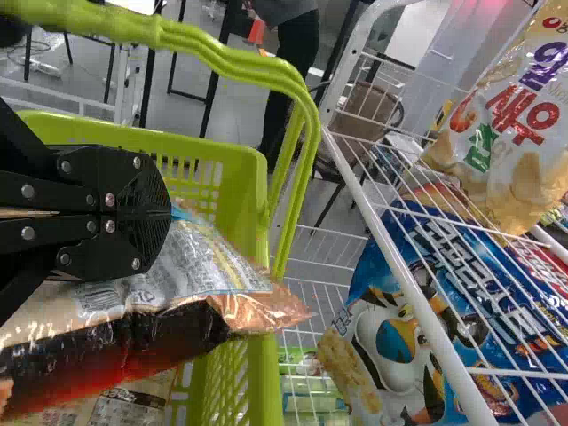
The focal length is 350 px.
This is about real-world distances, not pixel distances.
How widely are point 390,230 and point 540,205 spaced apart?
0.162 m

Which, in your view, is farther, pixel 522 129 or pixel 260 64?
pixel 522 129

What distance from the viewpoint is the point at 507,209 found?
0.379 m

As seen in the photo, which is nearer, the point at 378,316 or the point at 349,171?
the point at 349,171

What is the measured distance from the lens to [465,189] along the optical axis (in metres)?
0.425

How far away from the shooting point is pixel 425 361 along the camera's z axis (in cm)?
37.6

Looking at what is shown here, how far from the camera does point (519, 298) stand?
1.145 feet

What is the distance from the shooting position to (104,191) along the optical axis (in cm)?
12.7

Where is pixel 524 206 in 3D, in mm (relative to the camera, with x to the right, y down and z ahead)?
(251, -5, 367)

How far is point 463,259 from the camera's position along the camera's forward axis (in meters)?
0.390

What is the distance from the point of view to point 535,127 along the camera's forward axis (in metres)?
0.351

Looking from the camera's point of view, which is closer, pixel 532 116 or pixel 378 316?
pixel 532 116

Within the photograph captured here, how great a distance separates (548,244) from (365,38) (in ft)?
1.026

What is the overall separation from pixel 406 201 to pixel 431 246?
2.85 inches

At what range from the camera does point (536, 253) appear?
38.3 centimetres

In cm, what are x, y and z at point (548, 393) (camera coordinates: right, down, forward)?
(23.0, 16.2, 30.6)

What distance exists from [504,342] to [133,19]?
39.6cm

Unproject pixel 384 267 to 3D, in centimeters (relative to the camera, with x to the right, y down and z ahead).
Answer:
(12.5, 7.3, 45.2)

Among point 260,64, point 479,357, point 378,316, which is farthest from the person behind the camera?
point 378,316

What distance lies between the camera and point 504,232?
1.252 feet

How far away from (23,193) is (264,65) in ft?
0.426

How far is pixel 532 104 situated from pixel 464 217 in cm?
13.9

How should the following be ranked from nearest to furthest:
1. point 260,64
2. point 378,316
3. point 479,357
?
point 260,64
point 479,357
point 378,316
